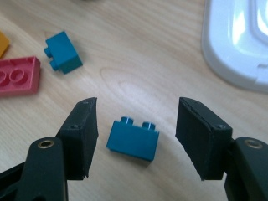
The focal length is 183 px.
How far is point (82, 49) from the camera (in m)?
0.170
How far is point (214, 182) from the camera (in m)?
0.118
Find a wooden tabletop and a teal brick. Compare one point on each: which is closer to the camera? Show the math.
Wooden tabletop: pixel (146, 75), depth ≈ 15.3 cm
Teal brick: pixel (132, 139), depth ≈ 12.4 cm
Compare the depths: 12.4 < 15.3
Closer: teal brick
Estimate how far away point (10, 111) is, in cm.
15.2
